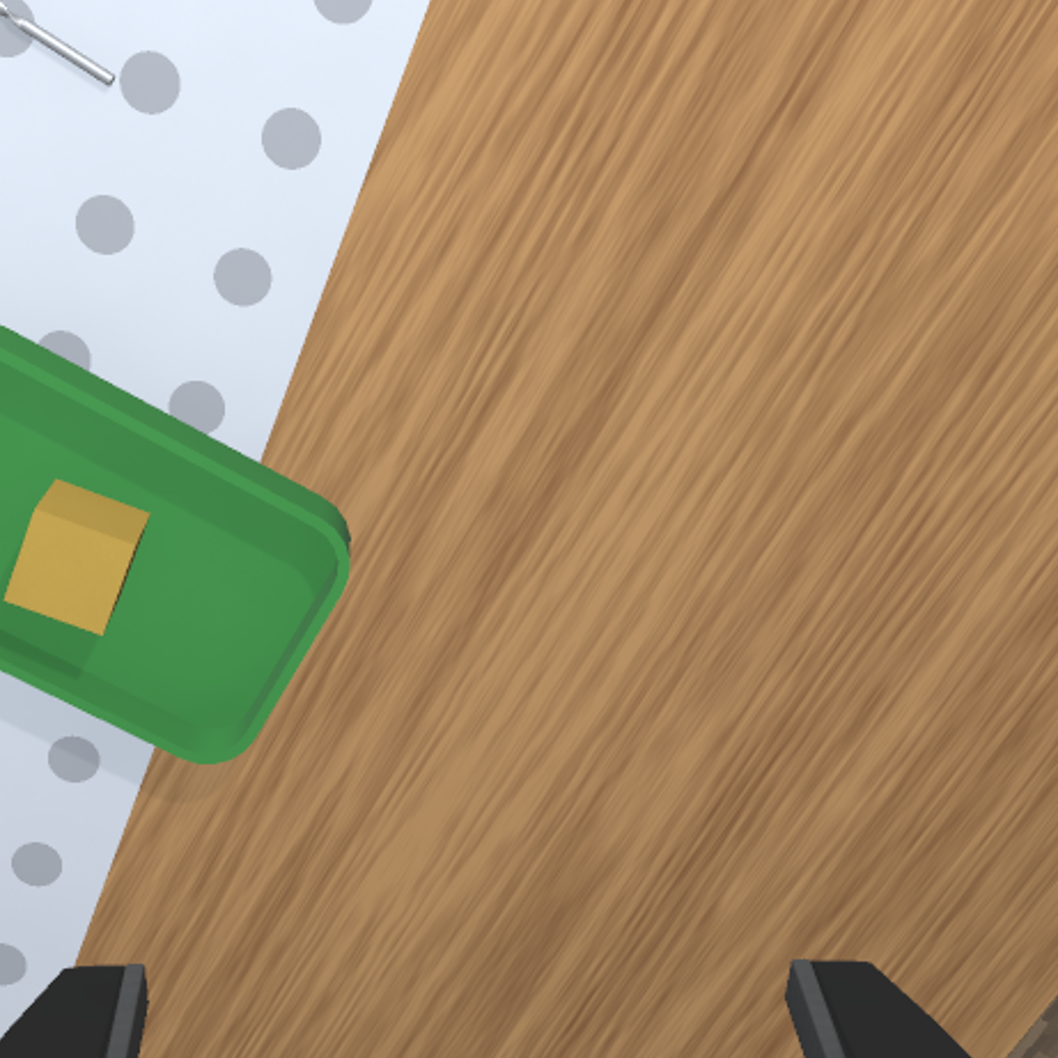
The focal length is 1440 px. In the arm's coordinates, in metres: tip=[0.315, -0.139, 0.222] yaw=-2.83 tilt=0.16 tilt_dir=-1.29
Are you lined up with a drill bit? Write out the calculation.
Drill bit: pixel (47, 40)
Going straight down, the gripper lands at: (405, 391)
Offset right in the picture ≈ -0.098 m
Offset up in the picture ≈ 0.099 m
Picture right, in the arm's axes = (cos(yaw), sin(yaw)) = (cos(-2.83), sin(-2.83)) = (-0.952, -0.307)
Picture up, in the arm's axes = (-sin(yaw), cos(yaw)) = (0.307, -0.952)
Move = offset right × picture right + offset up × picture up = -0.098 × (-0.952, -0.307) + 0.099 × (0.307, -0.952) = (0.124, -0.064) m
New position = tip + move = (0.315, -0.139) + (0.124, -0.064) = (0.439, -0.203) m
Distance to move = √(0.124² + (-0.064)²) = 0.140 m
Lined up (within 0.02 m)? 0.140 ≥ 0.02, so no
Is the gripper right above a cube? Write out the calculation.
Cube: pixel (76, 556)
Going straight down, the gripper lands at: (405, 391)
Offset right in the picture ≈ -0.094 m
Offset up in the picture ≈ -0.040 m
Picture right, in the arm's axes = (cos(yaw), sin(yaw)) = (cos(-2.83), sin(-2.83)) = (-0.952, -0.307)
Picture up, in the arm's axes = (-sin(yaw), cos(yaw)) = (0.307, -0.952)
Move = offset right × picture right + offset up × picture up = -0.094 × (-0.952, -0.307) + (-0.040) × (0.307, -0.952) = (0.077, 0.067) m
New position = tip + move = (0.315, -0.139) + (0.077, 0.067) = (0.392, -0.072) m
Distance to move = √(0.077² + 0.067²) = 0.102 m
Lined up (within 0.02 m)? 0.102 ≥ 0.02, so no
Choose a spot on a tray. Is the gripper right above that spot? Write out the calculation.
Tray: pixel (189, 581)
Going straight down, the gripper lands at: (405, 391)
Offset right in the picture ≈ -0.066 m
Offset up in the picture ≈ -0.059 m
Picture right, in the arm's axes = (cos(yaw), sin(yaw)) = (cos(-2.83), sin(-2.83)) = (-0.952, -0.307)
Picture up, in the arm's axes = (-sin(yaw), cos(yaw)) = (0.307, -0.952)
Move = offset right × picture right + offset up × picture up = -0.066 × (-0.952, -0.307) + (-0.059) × (0.307, -0.952) = (0.045, 0.076) m
New position = tip + move = (0.315, -0.139) + (0.045, 0.076) = (0.360, -0.063) m
Distance to move = √(0.045² + 0.076²) = 0.088 m
Lined up (within 0.02 m)? 0.088 ≥ 0.02, so no
